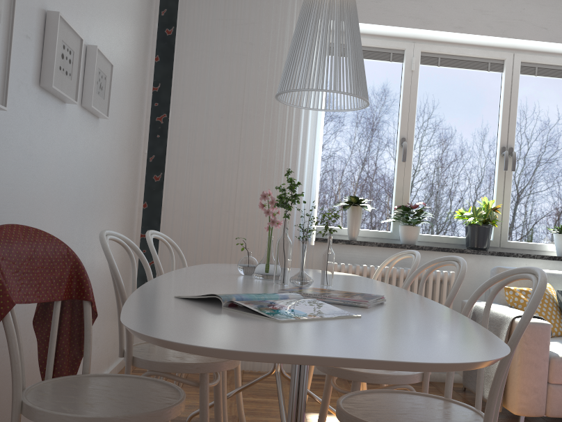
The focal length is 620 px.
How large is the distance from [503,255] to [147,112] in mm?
2651

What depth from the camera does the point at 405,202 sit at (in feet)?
14.8

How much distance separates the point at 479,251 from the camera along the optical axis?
426cm

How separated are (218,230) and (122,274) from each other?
2.30 feet

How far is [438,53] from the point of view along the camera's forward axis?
4551mm

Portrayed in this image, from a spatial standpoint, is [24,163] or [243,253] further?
[243,253]

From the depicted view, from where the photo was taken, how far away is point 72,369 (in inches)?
73.5

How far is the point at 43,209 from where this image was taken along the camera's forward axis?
7.77 ft

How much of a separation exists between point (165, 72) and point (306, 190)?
125 centimetres

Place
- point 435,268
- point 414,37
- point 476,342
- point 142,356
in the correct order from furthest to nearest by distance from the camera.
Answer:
point 414,37, point 435,268, point 142,356, point 476,342

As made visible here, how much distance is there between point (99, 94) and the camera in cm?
286

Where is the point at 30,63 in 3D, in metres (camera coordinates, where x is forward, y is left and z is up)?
(2.14, 0.85, 0.50)

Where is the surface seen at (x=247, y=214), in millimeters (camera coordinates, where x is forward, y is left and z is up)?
(4174, 222, -26)

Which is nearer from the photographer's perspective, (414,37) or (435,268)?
(435,268)

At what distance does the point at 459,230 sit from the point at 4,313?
3674 mm

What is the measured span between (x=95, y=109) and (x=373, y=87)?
2.35 meters

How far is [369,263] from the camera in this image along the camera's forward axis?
426 cm

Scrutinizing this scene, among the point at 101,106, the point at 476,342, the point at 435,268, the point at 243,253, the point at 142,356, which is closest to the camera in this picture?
the point at 476,342

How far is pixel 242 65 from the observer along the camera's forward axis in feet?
13.7

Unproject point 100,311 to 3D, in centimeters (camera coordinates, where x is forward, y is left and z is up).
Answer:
(337, 98, -55)

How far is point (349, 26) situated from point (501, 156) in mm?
3053

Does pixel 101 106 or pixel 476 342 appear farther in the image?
pixel 101 106

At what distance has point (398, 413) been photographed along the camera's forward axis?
1.59 metres
